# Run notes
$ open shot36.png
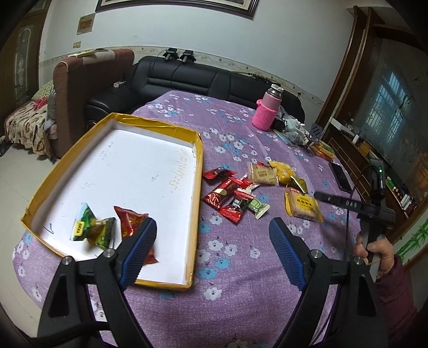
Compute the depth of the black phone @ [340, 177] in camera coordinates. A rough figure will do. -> 49 centimeters
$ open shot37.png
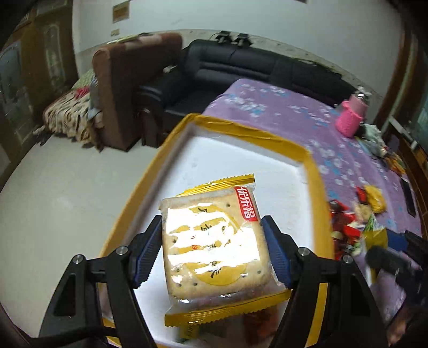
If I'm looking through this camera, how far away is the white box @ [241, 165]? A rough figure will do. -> 25 centimeters
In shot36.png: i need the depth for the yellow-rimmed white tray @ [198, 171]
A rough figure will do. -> 27 centimeters
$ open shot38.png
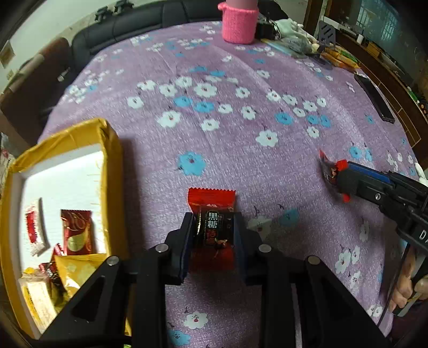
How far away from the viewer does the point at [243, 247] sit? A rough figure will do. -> 8 centimeters
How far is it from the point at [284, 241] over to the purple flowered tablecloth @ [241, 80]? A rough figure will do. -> 21 centimeters
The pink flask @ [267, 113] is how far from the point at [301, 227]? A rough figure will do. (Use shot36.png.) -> 42 centimeters
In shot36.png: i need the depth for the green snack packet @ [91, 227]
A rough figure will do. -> 14 centimeters
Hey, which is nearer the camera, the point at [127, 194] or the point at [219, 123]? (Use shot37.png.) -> the point at [219, 123]
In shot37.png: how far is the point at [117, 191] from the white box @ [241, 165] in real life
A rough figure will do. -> 108 centimeters
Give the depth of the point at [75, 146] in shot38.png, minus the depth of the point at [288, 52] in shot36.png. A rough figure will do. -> -108 centimeters
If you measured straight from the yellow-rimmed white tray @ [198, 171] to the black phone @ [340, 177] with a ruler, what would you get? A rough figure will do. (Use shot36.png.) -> 56 centimeters
